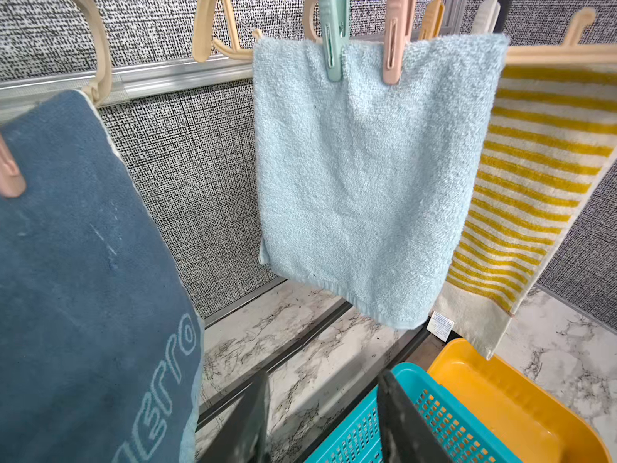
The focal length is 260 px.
[INFO] sensor-to-point at <419, 296> distance (centimetres): 27.0
[INFO] sensor-to-point at <265, 173> distance (centimetres): 29.6
[INFO] sensor-to-point at <300, 161> distance (centimetres): 28.4
[INFO] sensor-to-point at <159, 394> distance (centimetres): 24.1
[INFO] sensor-to-point at <369, 130> distance (centimetres): 22.3
[INFO] sensor-to-point at <243, 81> distance (centimetres): 44.7
[INFO] the point at <428, 68> observed depth (centimetres): 18.3
[INFO] 3D dist the point at <300, 161> to the point at <369, 130> (centimetres): 8.7
